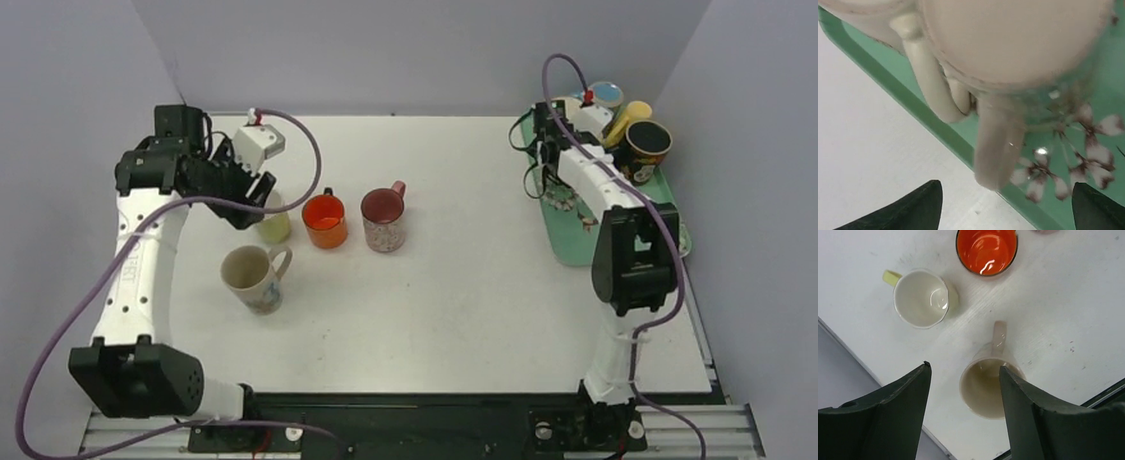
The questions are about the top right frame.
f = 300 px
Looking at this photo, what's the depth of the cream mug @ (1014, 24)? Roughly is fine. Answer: 10 cm
